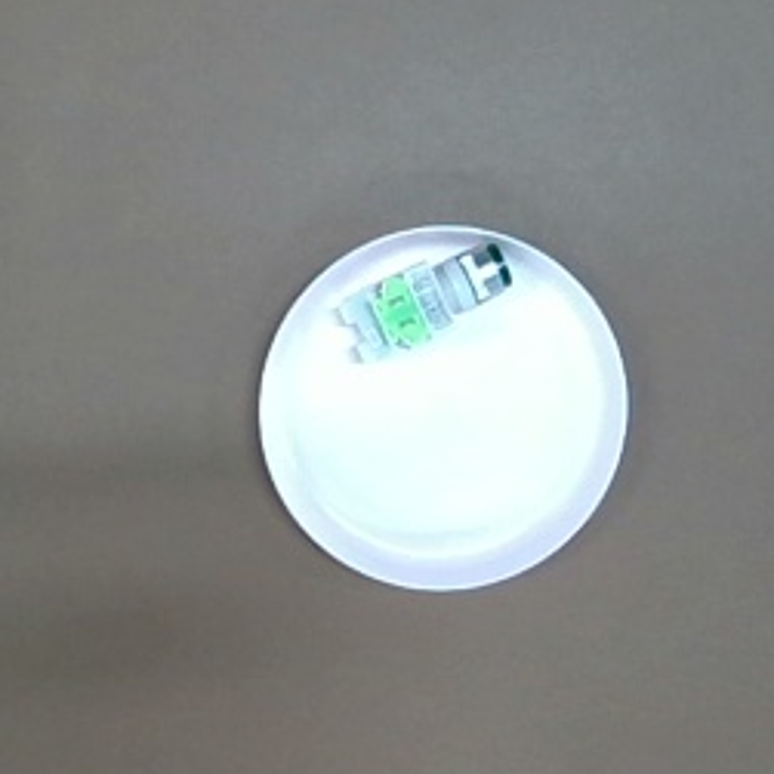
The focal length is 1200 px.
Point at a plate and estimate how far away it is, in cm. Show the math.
Pixel: (442, 464)
Endpoints: (260, 408), (627, 408)
Size in pixels = 627 - 260 = 367 px
Actual size ~ 18.4 cm
Depth = focal length * actual size / size in pixels = 1200 * 18.4 / 367 = 60.2 cm
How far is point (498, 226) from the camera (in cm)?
60.2
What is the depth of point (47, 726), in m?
0.645
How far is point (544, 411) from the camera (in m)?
0.611
